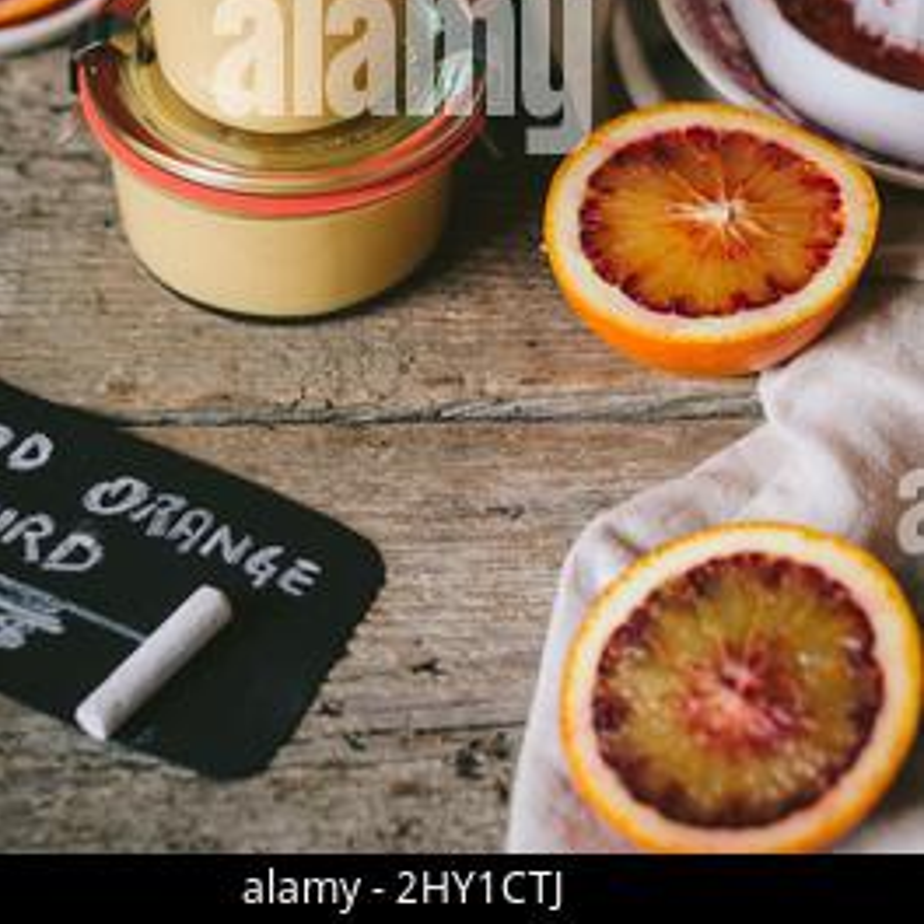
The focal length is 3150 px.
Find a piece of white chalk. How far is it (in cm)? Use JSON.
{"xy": [152, 663], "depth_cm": 63.0}
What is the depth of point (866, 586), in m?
0.622
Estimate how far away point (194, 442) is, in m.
0.684
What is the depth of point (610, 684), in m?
0.614
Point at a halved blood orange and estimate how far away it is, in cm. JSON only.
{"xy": [708, 236], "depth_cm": 68.7}
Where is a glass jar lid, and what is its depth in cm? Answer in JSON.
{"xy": [288, 155], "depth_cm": 68.0}
